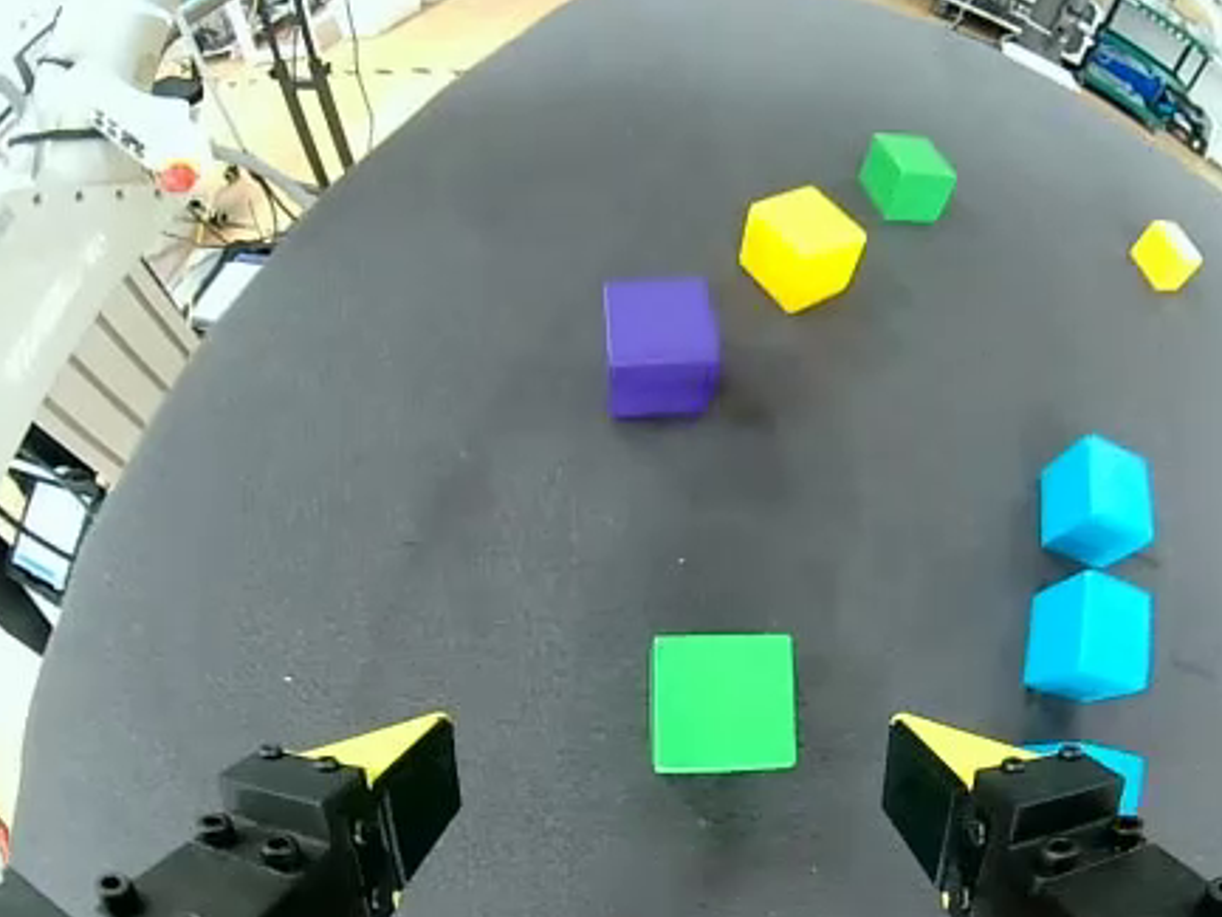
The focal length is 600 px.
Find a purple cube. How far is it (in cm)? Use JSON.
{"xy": [658, 317], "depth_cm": 15.6}
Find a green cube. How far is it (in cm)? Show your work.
Pixel: (721, 689)
Edges: (653, 703), (791, 703)
Size in the image = 791 - 653 = 138 px
Physical size ~ 2.9 cm
Distance = focal length * physical size / size in the image = 600 * 2.9 / 138 = 12.6 cm
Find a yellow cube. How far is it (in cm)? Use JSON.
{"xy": [802, 246], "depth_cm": 17.7}
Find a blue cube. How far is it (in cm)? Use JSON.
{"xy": [1099, 520], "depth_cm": 15.2}
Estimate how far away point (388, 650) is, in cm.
14.4
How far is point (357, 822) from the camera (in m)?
0.064
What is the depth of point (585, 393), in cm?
17.9
